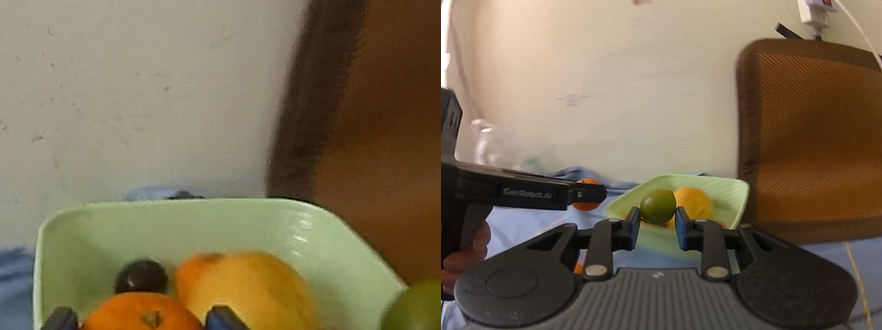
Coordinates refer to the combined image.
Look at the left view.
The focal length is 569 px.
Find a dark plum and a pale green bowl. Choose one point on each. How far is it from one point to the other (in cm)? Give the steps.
Dark plum: at (142, 274), depth ≈ 29.4 cm
Pale green bowl: at (302, 233), depth ≈ 32.0 cm
Gap across the image ≈ 9.5 cm
Depth gap = 32.0 - 29.4 = 2.6 cm
Distance = √(gap across the image² + depth gap²) = √(9.5² + 2.6²) = 9.8 cm
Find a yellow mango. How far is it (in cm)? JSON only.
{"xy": [257, 293], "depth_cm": 22.9}
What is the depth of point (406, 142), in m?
0.371
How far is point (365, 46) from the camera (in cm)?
31.3
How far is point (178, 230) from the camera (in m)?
0.319
